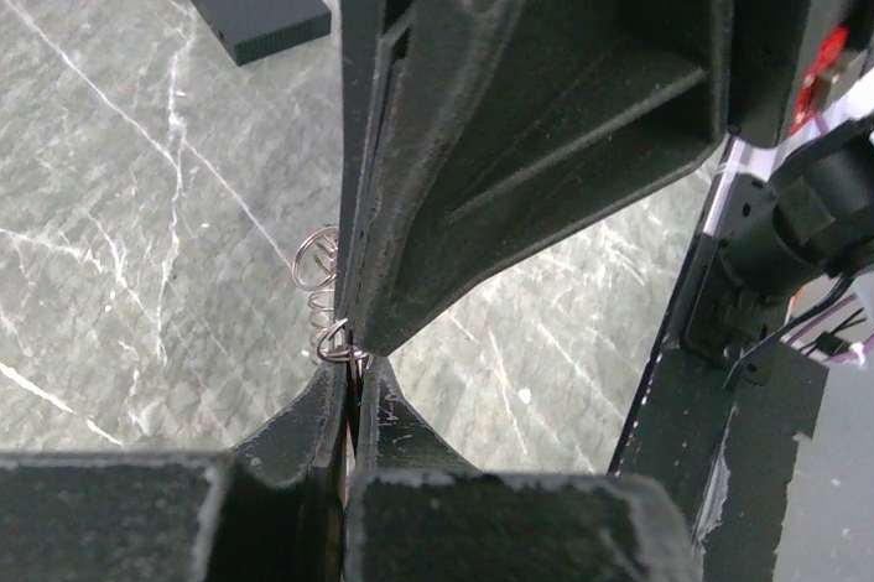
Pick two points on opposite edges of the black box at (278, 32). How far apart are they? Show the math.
Physical size ~ 10.5 cm
Edges: (214, 32), (328, 32)
Size in the image = 328 - 214 = 114 px
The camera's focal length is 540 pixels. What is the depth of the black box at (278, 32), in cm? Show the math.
Distance = focal length * physical size / size in the image = 540 * 10.5 / 114 = 49.7 cm
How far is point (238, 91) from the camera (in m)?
0.476
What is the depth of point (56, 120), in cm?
44.3
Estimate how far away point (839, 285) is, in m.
0.353
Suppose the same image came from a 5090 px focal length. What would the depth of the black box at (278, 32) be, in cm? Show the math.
Distance = focal length * physical size / size in the image = 5090 * 10.5 / 114 = 468.8 cm
